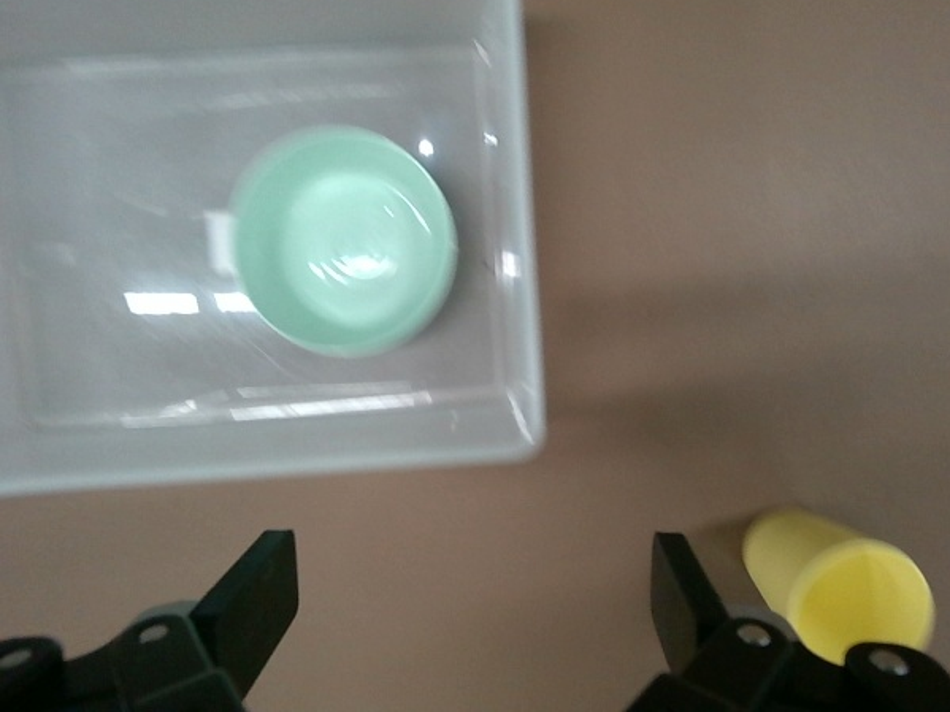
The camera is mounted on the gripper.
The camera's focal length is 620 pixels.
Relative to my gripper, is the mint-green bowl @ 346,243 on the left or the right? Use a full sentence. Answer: To grasp the mint-green bowl @ 346,243, the jaws have to slide left.
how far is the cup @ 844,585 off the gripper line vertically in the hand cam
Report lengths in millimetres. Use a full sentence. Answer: To bring the jaws onto the cup @ 844,585 vertically in the wrist view, the gripper should travel 105 millimeters down.
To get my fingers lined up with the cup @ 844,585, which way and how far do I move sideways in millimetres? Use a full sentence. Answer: The left/right gap between the gripper fingers and the cup @ 844,585 measures 211 millimeters right.
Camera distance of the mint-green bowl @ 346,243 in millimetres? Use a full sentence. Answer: The camera is separated from the mint-green bowl @ 346,243 by 376 millimeters.
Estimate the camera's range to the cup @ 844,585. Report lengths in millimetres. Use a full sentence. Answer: Looking through the camera, the cup @ 844,585 is about 369 millimeters away.
